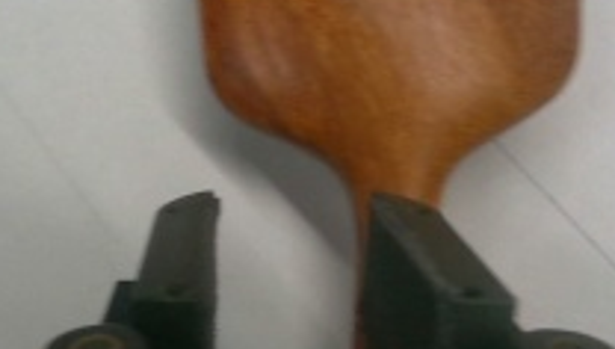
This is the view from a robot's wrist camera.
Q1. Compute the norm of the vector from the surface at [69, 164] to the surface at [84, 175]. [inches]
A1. ~0.2 in

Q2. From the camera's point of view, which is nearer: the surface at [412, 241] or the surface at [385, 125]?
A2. the surface at [412, 241]

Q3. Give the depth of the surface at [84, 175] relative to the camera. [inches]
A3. ~6.5 in

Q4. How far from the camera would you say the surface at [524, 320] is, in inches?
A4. ~6.3 in

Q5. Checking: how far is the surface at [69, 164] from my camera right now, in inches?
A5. ~6.6 in

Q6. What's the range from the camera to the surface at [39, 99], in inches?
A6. ~6.8 in

